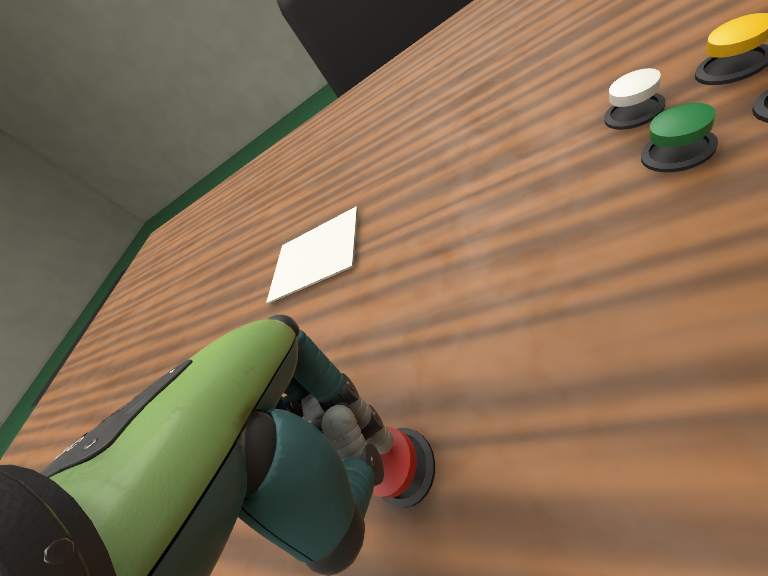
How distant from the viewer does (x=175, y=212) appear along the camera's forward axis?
5.266 m

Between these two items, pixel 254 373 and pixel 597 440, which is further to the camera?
pixel 597 440

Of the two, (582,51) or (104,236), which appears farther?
(104,236)

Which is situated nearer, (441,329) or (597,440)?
(597,440)

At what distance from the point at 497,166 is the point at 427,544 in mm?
301

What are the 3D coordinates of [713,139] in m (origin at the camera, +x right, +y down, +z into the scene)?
(0.211, -0.095, 0.201)

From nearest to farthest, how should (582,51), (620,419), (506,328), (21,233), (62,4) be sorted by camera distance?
1. (620,419)
2. (506,328)
3. (582,51)
4. (62,4)
5. (21,233)

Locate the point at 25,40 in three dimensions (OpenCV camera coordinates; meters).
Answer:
(-4.590, -3.169, 4.014)

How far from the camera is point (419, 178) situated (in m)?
0.363

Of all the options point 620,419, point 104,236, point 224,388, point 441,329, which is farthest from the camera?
point 104,236

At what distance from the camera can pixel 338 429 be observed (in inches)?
5.39

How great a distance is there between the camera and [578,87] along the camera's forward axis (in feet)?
0.987

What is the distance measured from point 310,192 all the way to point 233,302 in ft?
0.688

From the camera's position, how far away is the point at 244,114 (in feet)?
15.526

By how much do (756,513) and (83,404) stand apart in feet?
2.615

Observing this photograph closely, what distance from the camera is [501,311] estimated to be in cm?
22.0

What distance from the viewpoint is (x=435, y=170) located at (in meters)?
0.354

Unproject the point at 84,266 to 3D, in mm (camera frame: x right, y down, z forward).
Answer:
(-5003, -359, 5237)

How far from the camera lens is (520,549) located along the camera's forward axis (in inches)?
5.87

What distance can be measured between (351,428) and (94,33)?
6213 millimetres

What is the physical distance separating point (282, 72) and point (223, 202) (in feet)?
15.081

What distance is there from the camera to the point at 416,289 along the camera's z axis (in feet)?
0.896

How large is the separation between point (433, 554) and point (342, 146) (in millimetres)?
548
